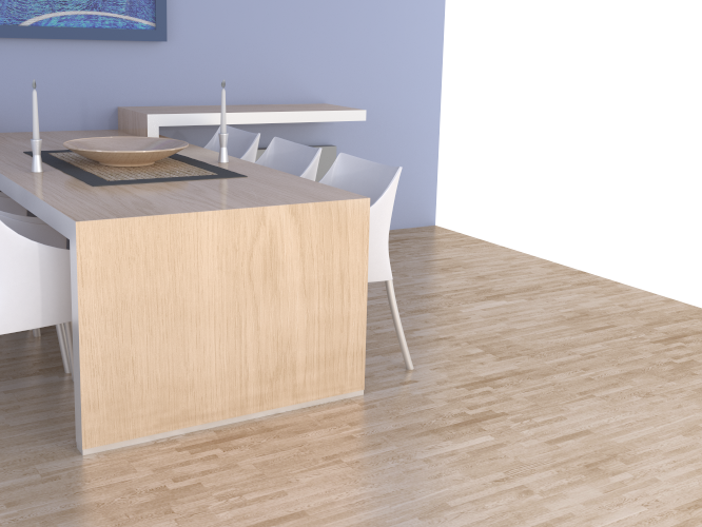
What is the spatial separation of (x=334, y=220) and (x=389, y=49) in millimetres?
2983

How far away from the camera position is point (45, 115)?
15.9 feet

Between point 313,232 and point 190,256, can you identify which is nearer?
point 190,256

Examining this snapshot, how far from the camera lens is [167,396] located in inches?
117

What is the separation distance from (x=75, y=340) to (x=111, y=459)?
0.37m

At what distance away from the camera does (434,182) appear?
6287 millimetres

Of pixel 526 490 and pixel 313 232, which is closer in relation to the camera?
pixel 526 490

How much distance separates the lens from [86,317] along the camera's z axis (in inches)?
109

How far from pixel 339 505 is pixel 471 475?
0.43 m

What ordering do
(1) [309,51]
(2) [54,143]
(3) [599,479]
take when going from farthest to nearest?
(1) [309,51], (2) [54,143], (3) [599,479]

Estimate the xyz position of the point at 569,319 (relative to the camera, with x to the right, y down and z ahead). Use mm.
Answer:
(1015, 261, 4324)

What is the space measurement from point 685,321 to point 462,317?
3.44 feet

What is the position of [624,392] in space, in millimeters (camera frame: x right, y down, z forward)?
(1013, 477, 3460)

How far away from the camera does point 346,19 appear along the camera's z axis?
5654mm

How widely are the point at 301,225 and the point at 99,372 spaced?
784 mm

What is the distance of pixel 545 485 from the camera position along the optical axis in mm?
2742

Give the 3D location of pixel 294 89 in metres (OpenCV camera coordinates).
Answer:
(-0.34, -1.05, 5.58)

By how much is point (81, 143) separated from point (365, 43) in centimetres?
239

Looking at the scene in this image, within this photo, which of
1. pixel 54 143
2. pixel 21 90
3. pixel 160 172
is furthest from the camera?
pixel 21 90

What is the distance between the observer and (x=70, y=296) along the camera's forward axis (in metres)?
2.90

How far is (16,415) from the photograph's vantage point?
3.14 m

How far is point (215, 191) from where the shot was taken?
10.7 ft

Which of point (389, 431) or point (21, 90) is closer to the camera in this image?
point (389, 431)
